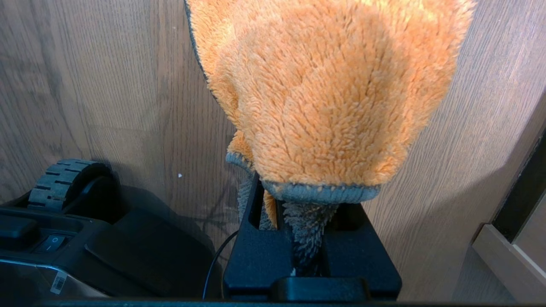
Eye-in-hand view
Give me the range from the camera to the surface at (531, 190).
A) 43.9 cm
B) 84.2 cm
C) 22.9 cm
A)
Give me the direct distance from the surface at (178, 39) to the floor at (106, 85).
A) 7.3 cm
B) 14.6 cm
B)
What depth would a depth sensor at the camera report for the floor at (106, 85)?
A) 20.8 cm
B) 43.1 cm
B)
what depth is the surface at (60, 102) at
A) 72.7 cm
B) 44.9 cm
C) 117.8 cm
B)
